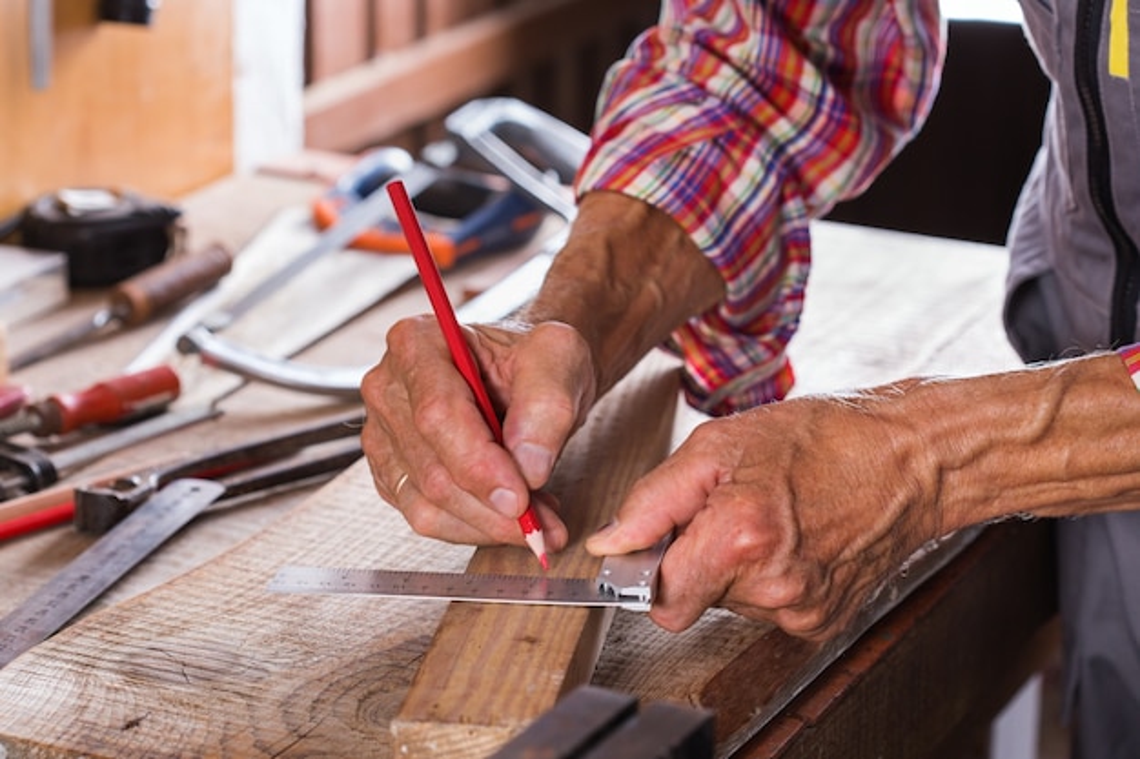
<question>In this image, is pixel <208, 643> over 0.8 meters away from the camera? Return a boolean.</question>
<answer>true</answer>
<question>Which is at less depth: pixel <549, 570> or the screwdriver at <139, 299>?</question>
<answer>pixel <549, 570></answer>
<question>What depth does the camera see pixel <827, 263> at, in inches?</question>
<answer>65.5</answer>
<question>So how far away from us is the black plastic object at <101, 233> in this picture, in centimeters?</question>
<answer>156.9</answer>
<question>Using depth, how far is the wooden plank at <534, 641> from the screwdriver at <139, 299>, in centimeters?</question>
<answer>53.9</answer>
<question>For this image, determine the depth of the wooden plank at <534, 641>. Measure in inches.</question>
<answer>42.2</answer>
